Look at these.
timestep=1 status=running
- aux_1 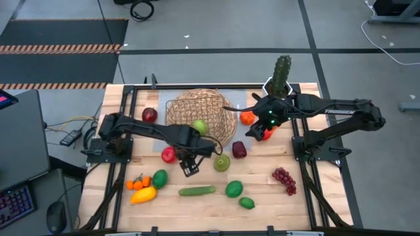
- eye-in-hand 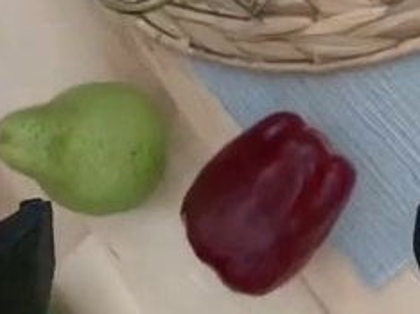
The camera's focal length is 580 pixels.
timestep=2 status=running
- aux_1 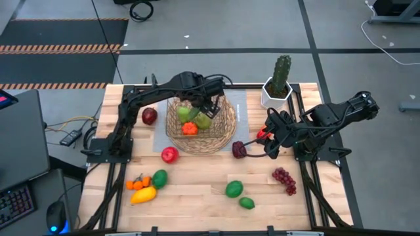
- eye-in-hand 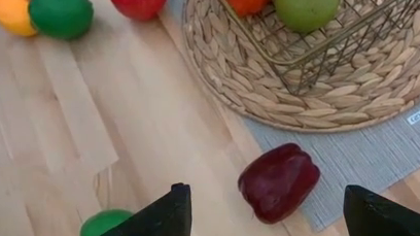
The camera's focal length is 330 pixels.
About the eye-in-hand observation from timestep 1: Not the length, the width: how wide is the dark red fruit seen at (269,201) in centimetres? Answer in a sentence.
A grasp on the dark red fruit seen at (269,201) requires a jaw opening of about 7.7 cm.
